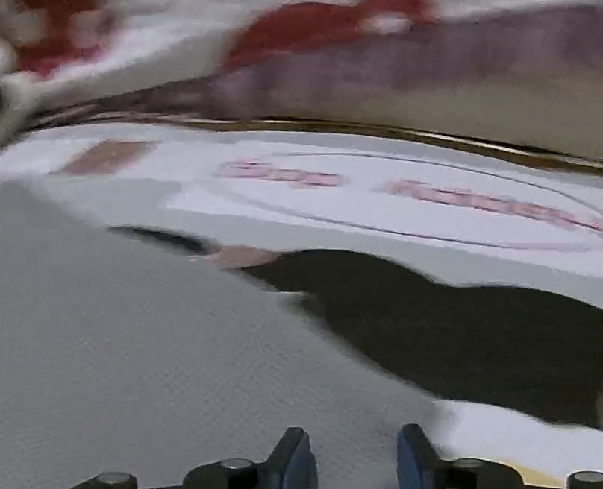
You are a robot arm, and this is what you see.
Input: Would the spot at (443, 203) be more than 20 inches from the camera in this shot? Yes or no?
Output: No.
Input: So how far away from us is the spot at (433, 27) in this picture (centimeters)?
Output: It's about 37.1 centimeters away.
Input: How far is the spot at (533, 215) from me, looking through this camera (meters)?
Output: Depth: 0.315 meters.
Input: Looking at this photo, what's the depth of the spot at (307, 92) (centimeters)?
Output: I'd say 43.9 centimeters.
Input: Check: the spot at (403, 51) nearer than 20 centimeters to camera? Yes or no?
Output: No.
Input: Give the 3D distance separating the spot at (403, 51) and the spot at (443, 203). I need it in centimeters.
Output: roughly 13.2 centimeters
